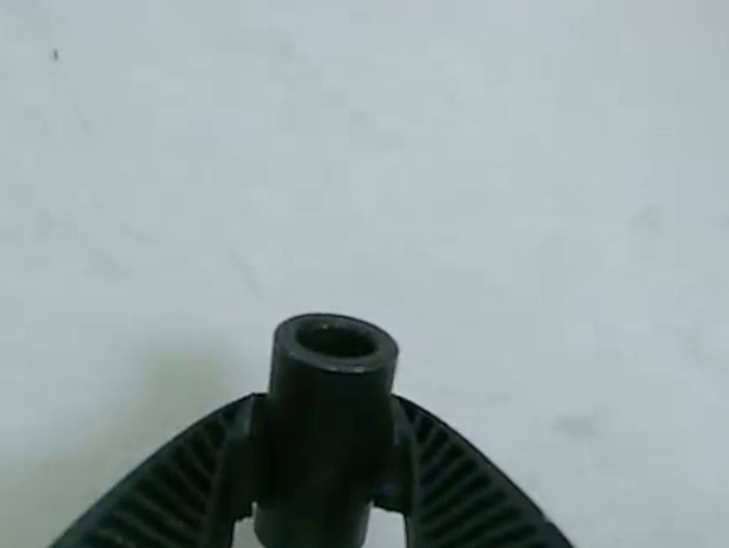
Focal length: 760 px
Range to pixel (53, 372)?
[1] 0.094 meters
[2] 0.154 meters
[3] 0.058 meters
[2] 0.154 meters
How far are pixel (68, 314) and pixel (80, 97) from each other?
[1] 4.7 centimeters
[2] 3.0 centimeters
[1] 4.7 centimeters
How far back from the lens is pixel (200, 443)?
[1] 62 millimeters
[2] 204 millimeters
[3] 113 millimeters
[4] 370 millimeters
[3] 113 millimeters
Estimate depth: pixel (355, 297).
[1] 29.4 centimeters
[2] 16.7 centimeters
[2] 16.7 centimeters
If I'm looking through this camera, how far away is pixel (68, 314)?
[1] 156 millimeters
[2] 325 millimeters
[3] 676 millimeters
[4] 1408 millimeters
[1] 156 millimeters
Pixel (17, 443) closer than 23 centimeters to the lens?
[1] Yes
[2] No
[1] Yes
